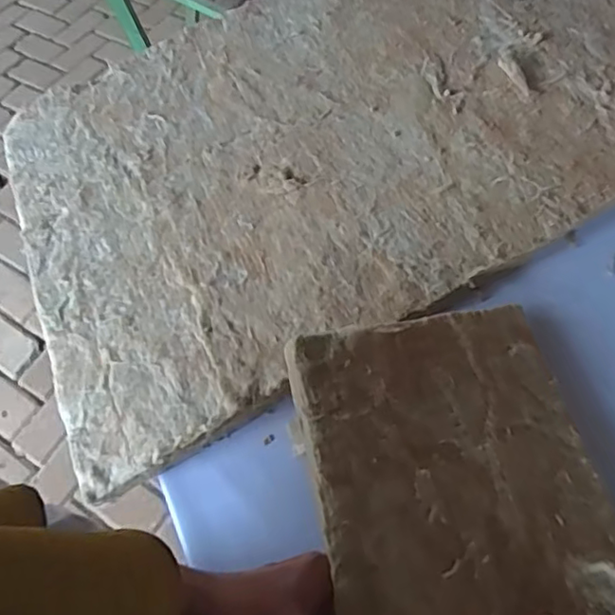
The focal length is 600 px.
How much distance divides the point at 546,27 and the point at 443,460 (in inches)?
21.85

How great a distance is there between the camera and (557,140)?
604mm

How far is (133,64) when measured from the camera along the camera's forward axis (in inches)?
30.62

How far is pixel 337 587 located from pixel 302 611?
2.7 cm

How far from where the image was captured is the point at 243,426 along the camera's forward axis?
0.573m

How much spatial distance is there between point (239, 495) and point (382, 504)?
0.162 m

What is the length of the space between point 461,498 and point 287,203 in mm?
339

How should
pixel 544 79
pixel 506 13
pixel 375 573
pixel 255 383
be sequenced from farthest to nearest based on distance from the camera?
1. pixel 506 13
2. pixel 544 79
3. pixel 255 383
4. pixel 375 573

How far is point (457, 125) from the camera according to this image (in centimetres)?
63.6

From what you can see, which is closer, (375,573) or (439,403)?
(375,573)

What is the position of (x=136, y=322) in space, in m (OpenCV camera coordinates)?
(-0.162, 0.010, 0.607)

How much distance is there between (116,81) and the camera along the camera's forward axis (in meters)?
0.769

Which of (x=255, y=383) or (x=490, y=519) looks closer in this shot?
(x=490, y=519)

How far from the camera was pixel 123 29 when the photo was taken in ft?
6.830

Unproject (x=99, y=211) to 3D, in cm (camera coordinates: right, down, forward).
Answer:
(-22.6, -10.9, 67.6)

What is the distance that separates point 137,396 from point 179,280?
11.7cm

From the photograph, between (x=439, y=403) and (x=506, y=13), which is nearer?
(x=439, y=403)

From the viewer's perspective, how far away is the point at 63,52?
6.697 feet

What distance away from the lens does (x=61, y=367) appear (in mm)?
608

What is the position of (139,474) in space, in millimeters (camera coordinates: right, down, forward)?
(-139, 137, 554)

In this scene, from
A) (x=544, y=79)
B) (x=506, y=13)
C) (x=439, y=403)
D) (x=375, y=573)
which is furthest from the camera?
(x=506, y=13)

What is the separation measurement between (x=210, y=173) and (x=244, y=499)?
341mm

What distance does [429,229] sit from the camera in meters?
0.590
